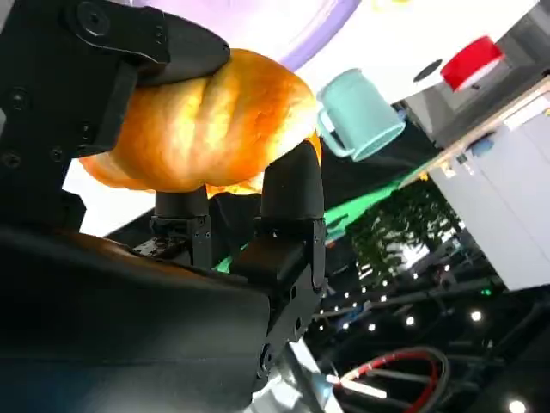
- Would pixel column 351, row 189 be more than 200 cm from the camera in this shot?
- No
